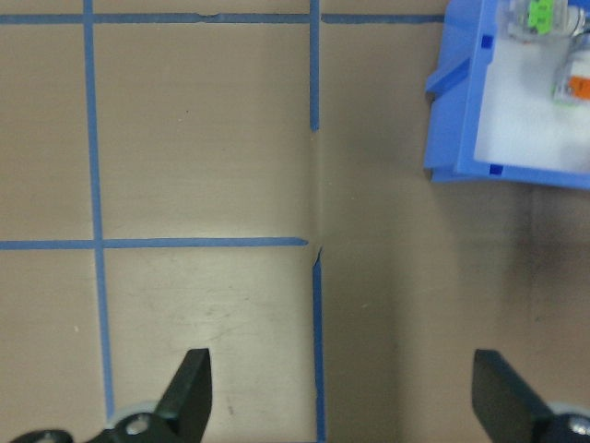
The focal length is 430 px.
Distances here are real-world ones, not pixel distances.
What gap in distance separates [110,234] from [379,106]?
322 millimetres

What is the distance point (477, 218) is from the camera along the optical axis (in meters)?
0.460

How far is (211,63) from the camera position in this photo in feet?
1.477

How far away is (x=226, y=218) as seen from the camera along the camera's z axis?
0.463 metres

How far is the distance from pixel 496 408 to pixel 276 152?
1.204 feet

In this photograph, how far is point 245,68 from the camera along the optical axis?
0.450 metres

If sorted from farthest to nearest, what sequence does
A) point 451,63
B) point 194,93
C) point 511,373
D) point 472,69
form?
point 194,93 > point 451,63 > point 472,69 > point 511,373

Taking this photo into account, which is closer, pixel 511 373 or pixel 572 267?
pixel 511 373

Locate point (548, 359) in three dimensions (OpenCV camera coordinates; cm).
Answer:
(27.7, 15.2, 47.1)

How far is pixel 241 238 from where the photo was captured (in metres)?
0.464

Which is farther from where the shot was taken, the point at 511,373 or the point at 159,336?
the point at 159,336

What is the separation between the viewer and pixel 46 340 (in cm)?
47.6

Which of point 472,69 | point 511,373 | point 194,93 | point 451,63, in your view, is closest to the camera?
point 511,373

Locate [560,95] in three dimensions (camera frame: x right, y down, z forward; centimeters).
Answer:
(25.8, -12.5, 42.0)

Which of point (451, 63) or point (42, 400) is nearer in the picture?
point (451, 63)

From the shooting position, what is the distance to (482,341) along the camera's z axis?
47.0 cm

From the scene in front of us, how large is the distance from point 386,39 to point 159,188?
0.289 meters

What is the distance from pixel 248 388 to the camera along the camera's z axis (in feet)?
1.566

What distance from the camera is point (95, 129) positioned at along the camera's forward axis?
0.456 metres

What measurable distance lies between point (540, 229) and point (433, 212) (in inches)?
4.61

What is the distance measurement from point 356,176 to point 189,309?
0.234m

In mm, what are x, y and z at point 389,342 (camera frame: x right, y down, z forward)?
(100, 133, 471)

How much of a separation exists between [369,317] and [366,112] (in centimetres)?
22.2
